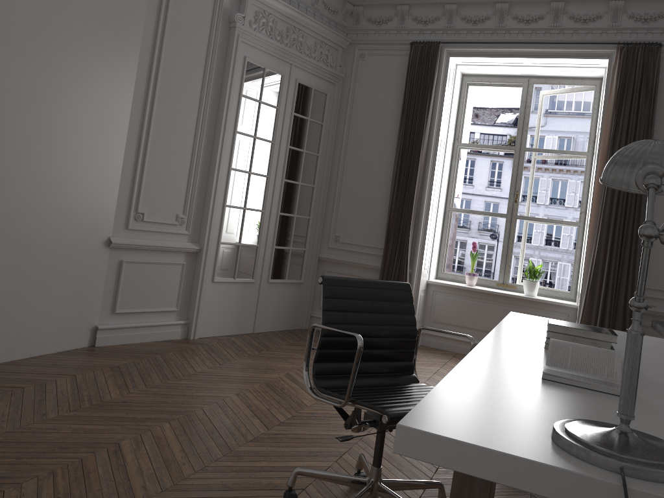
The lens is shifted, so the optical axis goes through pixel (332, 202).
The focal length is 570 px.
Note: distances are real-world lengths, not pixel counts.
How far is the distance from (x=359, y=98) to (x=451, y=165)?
129 centimetres

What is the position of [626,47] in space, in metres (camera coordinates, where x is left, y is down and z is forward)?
(-2.66, -1.40, 5.17)

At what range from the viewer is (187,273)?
16.0ft

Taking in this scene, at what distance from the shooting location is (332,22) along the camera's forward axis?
6.09 metres

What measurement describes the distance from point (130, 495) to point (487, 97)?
26.9 ft

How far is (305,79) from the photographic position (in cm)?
577

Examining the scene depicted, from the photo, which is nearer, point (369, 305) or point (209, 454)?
point (369, 305)

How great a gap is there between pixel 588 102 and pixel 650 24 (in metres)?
3.58

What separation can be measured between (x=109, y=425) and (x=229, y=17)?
3488mm

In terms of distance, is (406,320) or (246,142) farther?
(246,142)

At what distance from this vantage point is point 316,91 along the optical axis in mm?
5931

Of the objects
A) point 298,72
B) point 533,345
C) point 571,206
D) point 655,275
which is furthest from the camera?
point 571,206

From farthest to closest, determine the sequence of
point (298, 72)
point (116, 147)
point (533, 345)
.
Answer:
point (298, 72) → point (116, 147) → point (533, 345)

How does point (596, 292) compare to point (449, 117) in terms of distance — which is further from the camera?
point (449, 117)

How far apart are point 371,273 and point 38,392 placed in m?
3.51

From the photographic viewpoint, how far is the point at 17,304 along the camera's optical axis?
363 centimetres

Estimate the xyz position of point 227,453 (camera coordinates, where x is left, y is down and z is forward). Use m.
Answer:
(0.49, 1.18, 2.70)

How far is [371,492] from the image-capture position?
7.25ft

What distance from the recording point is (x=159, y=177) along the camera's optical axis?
459 centimetres

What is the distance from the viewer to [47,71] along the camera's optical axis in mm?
3641

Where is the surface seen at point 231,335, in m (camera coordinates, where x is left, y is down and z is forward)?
(0.92, 1.22, 5.26)

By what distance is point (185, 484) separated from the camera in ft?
7.68

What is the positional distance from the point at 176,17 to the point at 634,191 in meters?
4.08
